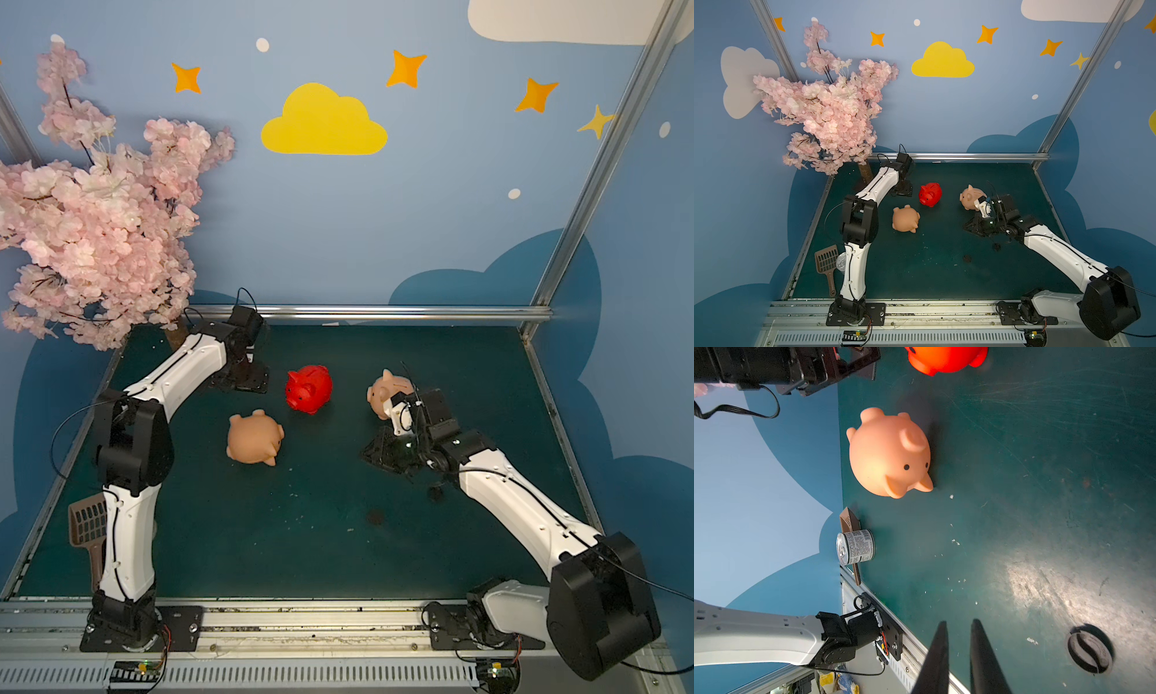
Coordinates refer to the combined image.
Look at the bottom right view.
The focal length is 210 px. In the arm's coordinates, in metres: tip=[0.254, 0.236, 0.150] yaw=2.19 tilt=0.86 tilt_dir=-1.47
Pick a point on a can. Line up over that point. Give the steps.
Can: pixel (855, 548)
Going straight down, the gripper lands at: (1061, 570)
Gap right in the picture: about -0.418 m
Gap up in the picture: about -0.036 m (measured parallel to the ground, though from here the point appears above the landing spot)
Picture right, in the arm's axes = (cos(yaw), sin(yaw)) = (cos(2.19), sin(2.19)) = (-0.580, 0.814)
Picture up, in the arm's axes = (-sin(yaw), cos(yaw)) = (-0.814, -0.580)
Move = gap right * picture right + gap up * picture up = -0.418 * (-0.580, 0.814) + (-0.036) * (-0.814, -0.580) = (0.272, -0.319) m
Target = tip + move = (0.254, 0.236) + (0.272, -0.319) = (0.526, -0.083) m
Distance to move = sqrt(0.272^2 + (-0.319)^2) = 0.419 m
Lined up to begin with (within 0.02 m)? 0.419 >= 0.02, so no
